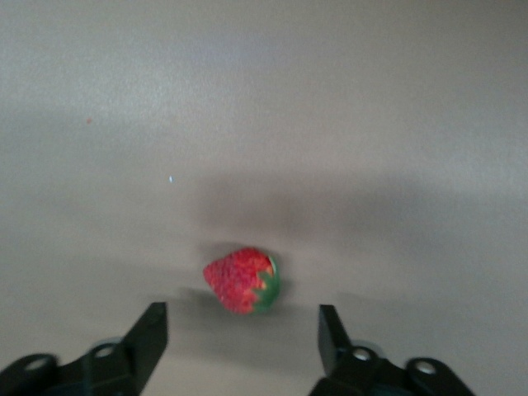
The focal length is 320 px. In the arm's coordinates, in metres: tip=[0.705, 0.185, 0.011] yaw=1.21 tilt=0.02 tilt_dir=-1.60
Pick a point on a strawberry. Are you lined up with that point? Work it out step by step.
Strawberry: pixel (242, 278)
Spot straight below the gripper: (246, 306)
Gap right in the picture ~ 0.000 m
Gap up in the picture ~ 0.023 m
Picture right, in the arm's axes = (cos(yaw), sin(yaw)) = (cos(1.21), sin(1.21)) = (0.353, 0.936)
Picture up, in the arm's axes = (-sin(yaw), cos(yaw)) = (-0.936, 0.353)
Move = gap right * picture right + gap up * picture up = 0.000 * (0.353, 0.936) + 0.023 * (-0.936, 0.353) = (-0.022, 0.008) m
Target = tip + move = (0.705, 0.185) + (-0.022, 0.008) = (0.683, 0.193) m
Length of the move = sqrt((-0.022)**2 + 0.008**2) = 0.023 m
Lined up (within 0.02 m)? 0.023 >= 0.02, so no
